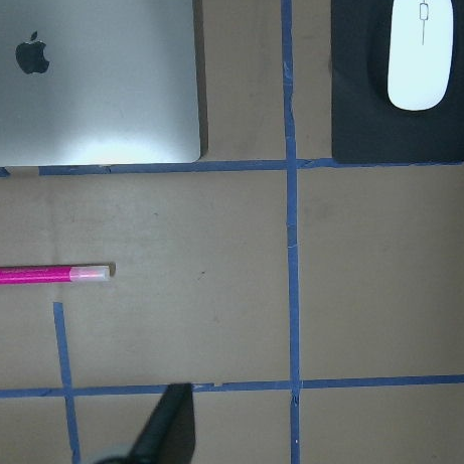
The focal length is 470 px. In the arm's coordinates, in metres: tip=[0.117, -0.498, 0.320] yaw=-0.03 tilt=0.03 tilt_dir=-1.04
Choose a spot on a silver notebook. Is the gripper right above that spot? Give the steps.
Silver notebook: at (87, 75)
Going straight down, the gripper lands at: (305, 241)
Gap right in the picture ≈ -0.205 m
Gap up in the picture ≈ 0.168 m
Picture right, in the arm's axes = (cos(yaw), sin(yaw)) = (cos(-0.03), sin(-0.03)) = (1.000, -0.030)
Picture up, in the arm's axes = (-sin(yaw), cos(yaw)) = (0.030, 1.000)
Move = gap right · picture right + gap up · picture up = -0.205 · (1.000, -0.030) + 0.168 · (0.030, 1.000) = (-0.200, 0.174) m
Target = tip + move = (0.117, -0.498) + (-0.200, 0.174) = (-0.083, -0.324) m
Length of the move = √((-0.200)² + 0.174²) = 0.265 m
Lined up (within 0.02 m)? 0.265 ≥ 0.02, so no
